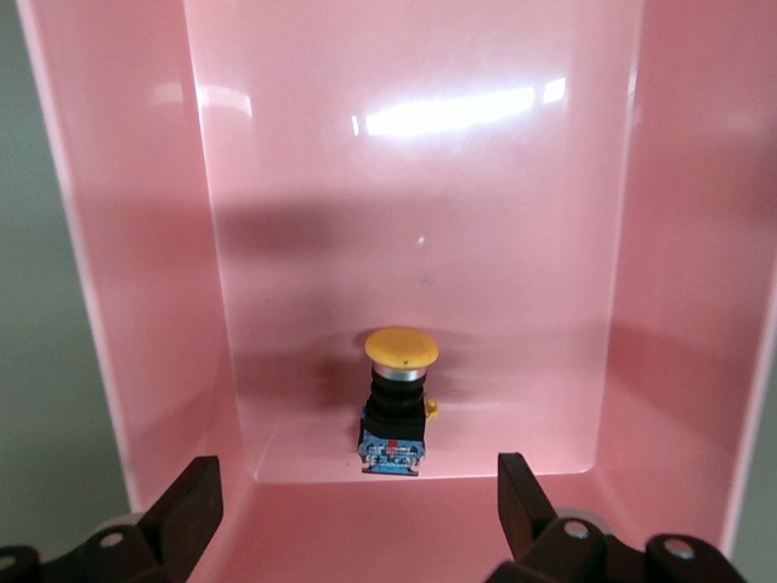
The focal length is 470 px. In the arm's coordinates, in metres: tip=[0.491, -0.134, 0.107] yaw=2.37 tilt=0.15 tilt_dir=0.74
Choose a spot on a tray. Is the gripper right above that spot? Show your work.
Tray: pixel (146, 243)
Going straight down, the gripper lands at: (369, 363)
Gap right in the picture ≈ -0.089 m
Gap up in the picture ≈ 0.071 m
Picture right, in the arm's axes = (cos(yaw), sin(yaw)) = (cos(2.37), sin(2.37)) = (-0.717, 0.697)
Picture up, in the arm's axes = (-sin(yaw), cos(yaw)) = (-0.697, -0.717)
Move = gap right * picture right + gap up * picture up = -0.089 * (-0.717, 0.697) + 0.071 * (-0.697, -0.717) = (0.014, -0.113) m
Goal = tip + move = (0.491, -0.134) + (0.014, -0.113) = (0.505, -0.247) m
Length of the move = sqrt(0.014^2 + (-0.113)^2) = 0.114 m
Lined up (within 0.02 m)? 0.114 >= 0.02, so no
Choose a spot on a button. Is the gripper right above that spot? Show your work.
Button: pixel (397, 407)
Going straight down, the gripper lands at: (369, 363)
Gap right in the picture ≈ 0.014 m
Gap up in the picture ≈ -0.024 m
Picture right, in the arm's axes = (cos(yaw), sin(yaw)) = (cos(2.37), sin(2.37)) = (-0.717, 0.697)
Picture up, in the arm's axes = (-sin(yaw), cos(yaw)) = (-0.697, -0.717)
Move = gap right * picture right + gap up * picture up = 0.014 * (-0.717, 0.697) + (-0.024) * (-0.697, -0.717) = (0.007, 0.027) m
Goal = tip + move = (0.491, -0.134) + (0.007, 0.027) = (0.498, -0.107) m
Length of the move = sqrt(0.007^2 + 0.027^2) = 0.028 m
Lined up (within 0.02 m)? 0.028 >= 0.02, so no
